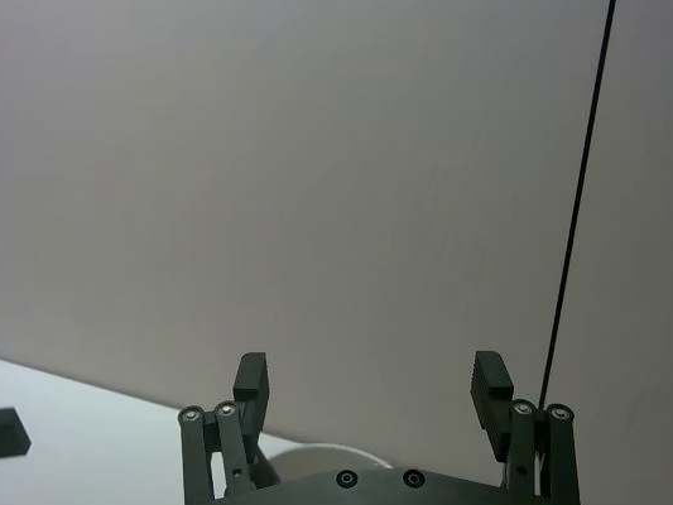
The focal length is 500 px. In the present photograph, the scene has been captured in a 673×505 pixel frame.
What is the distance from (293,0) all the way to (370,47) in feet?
0.272

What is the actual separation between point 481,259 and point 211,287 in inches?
10.59

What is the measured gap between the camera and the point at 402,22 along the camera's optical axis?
41.2 cm

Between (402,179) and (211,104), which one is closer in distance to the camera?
(402,179)

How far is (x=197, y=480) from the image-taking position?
0.125m

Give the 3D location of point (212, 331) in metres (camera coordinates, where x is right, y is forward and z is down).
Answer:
(-0.130, 0.519, 0.083)

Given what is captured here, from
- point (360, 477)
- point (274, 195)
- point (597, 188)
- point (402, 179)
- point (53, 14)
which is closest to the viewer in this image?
point (360, 477)

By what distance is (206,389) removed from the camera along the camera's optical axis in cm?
53.4

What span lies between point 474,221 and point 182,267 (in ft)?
0.973

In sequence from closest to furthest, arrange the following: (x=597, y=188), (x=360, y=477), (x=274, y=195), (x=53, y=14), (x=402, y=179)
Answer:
(x=360, y=477) < (x=597, y=188) < (x=402, y=179) < (x=274, y=195) < (x=53, y=14)

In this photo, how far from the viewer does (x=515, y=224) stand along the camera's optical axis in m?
0.410

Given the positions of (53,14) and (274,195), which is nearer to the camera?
(274,195)

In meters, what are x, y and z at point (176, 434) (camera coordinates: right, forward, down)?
(-0.160, 0.490, 0.182)

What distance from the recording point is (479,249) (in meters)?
0.422

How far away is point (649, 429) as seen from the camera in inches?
15.81

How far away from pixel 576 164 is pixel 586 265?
8.1 cm

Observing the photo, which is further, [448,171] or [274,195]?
[274,195]

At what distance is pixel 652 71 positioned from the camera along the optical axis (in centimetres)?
36.0

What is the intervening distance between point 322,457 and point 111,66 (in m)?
0.443

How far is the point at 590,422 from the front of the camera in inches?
16.36

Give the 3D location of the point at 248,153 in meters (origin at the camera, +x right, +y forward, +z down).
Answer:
(-0.084, 0.474, -0.094)

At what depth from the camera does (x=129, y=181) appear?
521 mm

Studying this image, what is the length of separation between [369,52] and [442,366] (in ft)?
0.933
